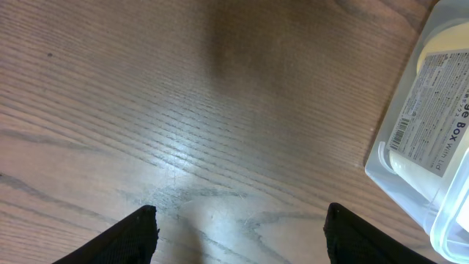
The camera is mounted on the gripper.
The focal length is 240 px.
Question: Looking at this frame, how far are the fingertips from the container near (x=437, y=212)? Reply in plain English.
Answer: Straight-line range from the fingertips to the container near (x=437, y=212): 13.5 centimeters.

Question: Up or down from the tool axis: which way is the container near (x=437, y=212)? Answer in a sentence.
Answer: In the tool frame, the vertical direction toward the container near (x=437, y=212) is down.

